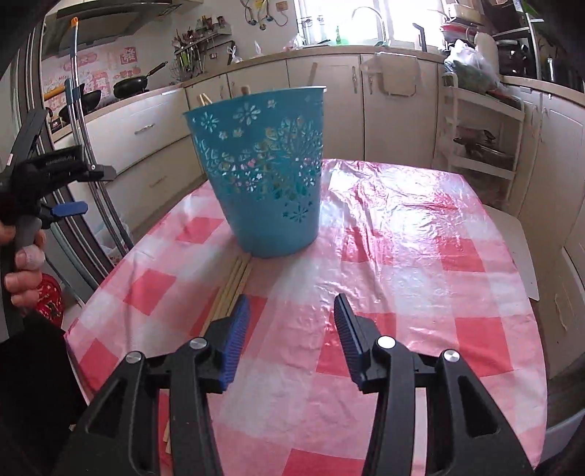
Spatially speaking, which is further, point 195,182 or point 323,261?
point 195,182

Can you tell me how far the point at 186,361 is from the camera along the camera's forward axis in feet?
0.217

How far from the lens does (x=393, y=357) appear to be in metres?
0.068

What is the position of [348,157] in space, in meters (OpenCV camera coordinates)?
(0.298, -0.462, 1.105)

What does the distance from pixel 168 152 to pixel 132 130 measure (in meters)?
0.324

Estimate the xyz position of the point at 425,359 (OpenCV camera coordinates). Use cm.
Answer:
(5.4, 4.6, 7.1)

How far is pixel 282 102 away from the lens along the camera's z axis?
0.135m

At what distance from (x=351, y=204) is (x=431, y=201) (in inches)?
4.90

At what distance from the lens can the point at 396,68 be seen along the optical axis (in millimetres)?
619

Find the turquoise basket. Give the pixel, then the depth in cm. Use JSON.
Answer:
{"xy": [263, 172], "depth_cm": 17.0}

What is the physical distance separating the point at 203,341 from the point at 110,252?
31.24 inches

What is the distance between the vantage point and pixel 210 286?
21.2cm

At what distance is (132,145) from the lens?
2.889 feet

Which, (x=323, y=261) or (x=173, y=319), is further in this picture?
(x=323, y=261)

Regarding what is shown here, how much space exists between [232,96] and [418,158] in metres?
1.073

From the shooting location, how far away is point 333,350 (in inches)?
5.86

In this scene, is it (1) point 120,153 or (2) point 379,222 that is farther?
(1) point 120,153

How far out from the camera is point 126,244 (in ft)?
1.870

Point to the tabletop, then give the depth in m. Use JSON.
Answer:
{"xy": [421, 264], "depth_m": 0.199}
